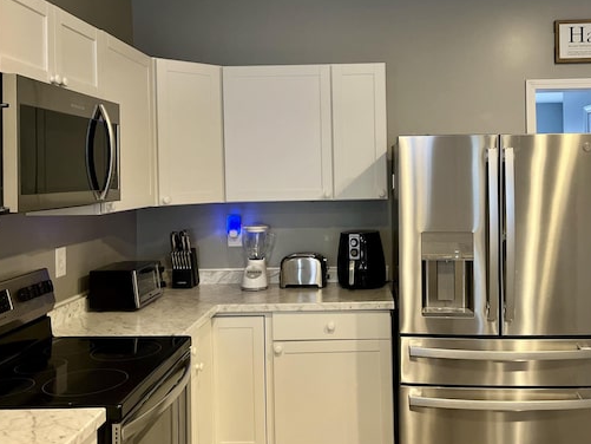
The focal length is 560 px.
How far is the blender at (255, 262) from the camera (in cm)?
313.3
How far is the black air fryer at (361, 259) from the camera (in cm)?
298.2
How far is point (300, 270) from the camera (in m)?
3.051
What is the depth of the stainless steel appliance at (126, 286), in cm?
262.5
